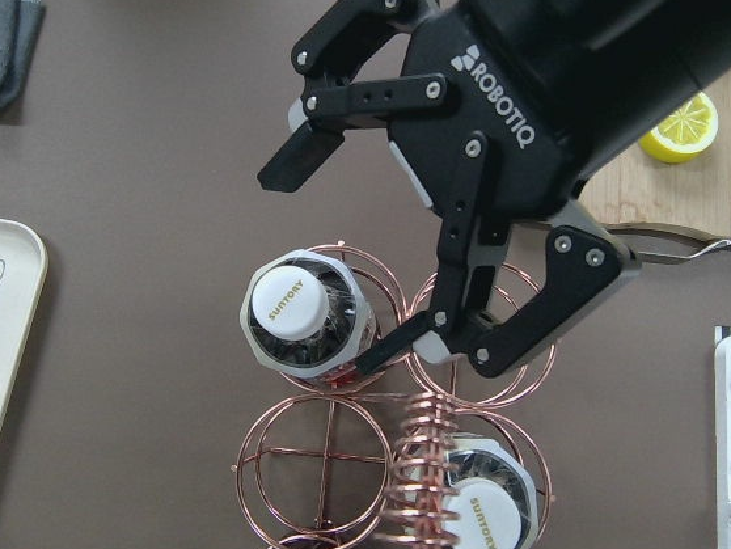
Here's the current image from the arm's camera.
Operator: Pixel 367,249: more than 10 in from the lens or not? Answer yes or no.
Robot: Yes
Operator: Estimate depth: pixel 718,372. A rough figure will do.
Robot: 46 cm
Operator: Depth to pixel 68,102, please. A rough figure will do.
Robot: 49 cm
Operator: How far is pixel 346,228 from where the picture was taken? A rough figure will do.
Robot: 48 cm
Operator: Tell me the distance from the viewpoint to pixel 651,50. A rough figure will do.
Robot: 16 cm
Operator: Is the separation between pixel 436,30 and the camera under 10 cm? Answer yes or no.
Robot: No
